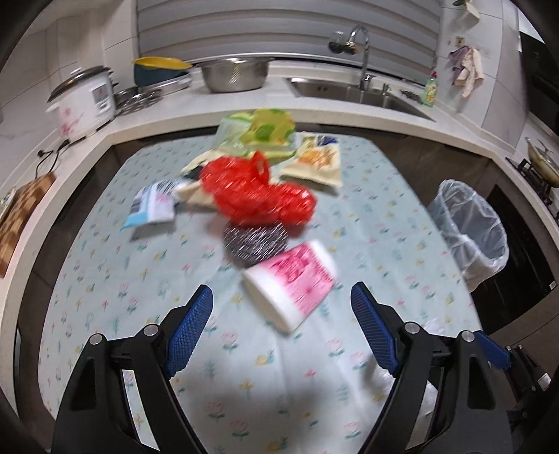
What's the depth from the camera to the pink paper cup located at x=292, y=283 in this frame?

Close to 19.5 cm.

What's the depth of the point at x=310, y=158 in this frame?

Close to 36.0 cm.

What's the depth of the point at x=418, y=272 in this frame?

Close to 25.1 cm.

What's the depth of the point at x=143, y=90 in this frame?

Close to 63.2 cm.

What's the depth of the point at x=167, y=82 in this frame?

Close to 63.0 cm.

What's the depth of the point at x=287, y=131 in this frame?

Close to 40.7 cm.

